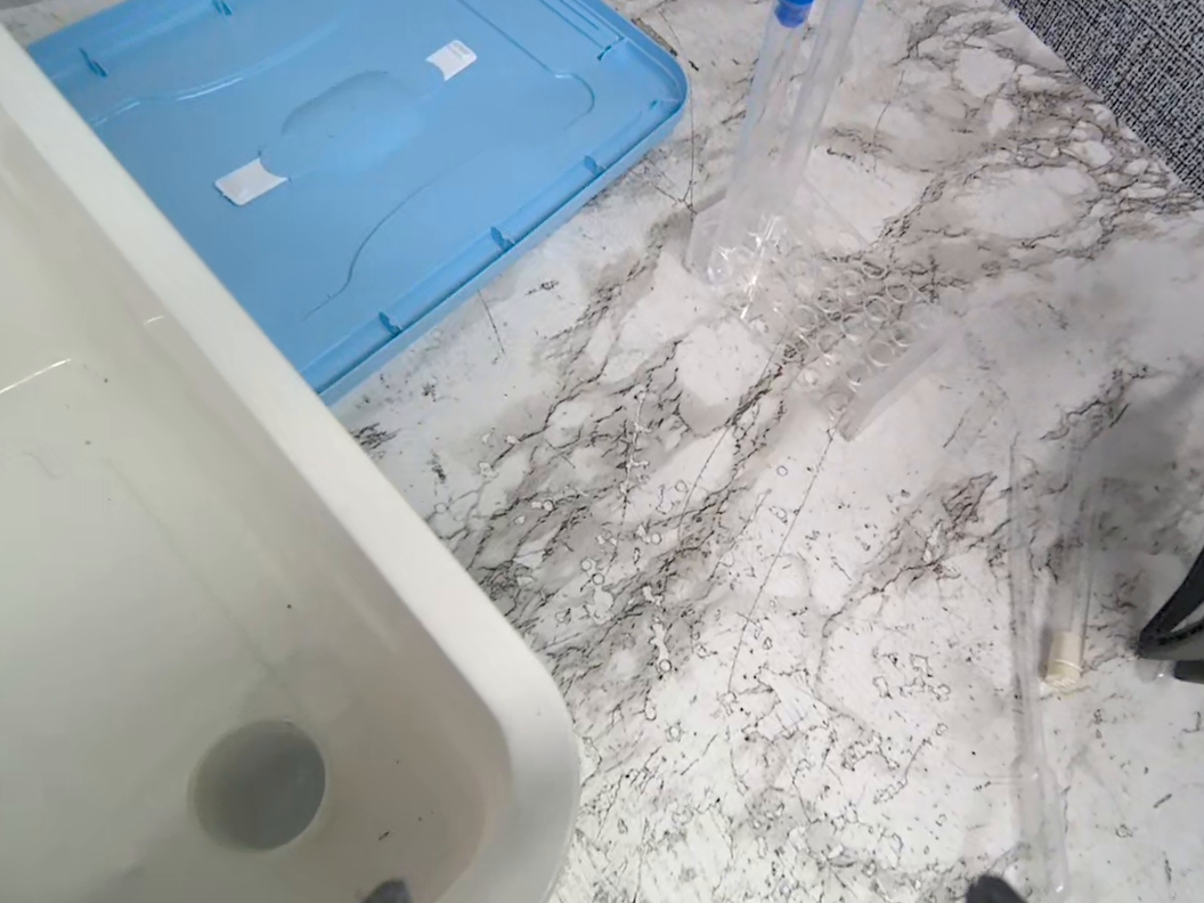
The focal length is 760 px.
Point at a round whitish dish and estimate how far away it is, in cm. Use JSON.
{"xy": [261, 784], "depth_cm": 28.7}
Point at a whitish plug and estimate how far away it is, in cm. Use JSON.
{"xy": [1065, 667], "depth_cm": 35.7}
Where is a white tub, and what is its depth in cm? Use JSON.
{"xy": [389, 545], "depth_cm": 15.9}
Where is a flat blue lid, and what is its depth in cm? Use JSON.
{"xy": [364, 118], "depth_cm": 42.1}
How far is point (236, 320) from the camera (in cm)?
17.4
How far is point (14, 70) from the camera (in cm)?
19.0
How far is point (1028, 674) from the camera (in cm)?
36.5
